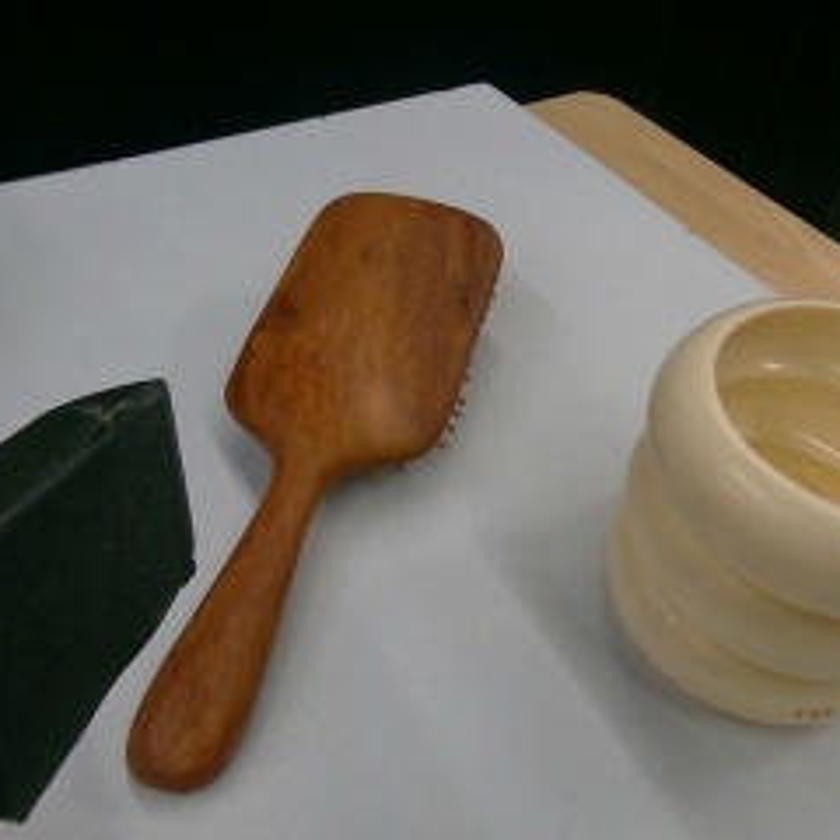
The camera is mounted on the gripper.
For my lab report, what is the width of the brush handle (cm)?
=> 2.4 centimetres
Along the viewing direction, how far away is the wooden hairbrush (cm)?
=> 27.3 centimetres
How long do you think the brush handle is (cm)?
=> 9.9 centimetres
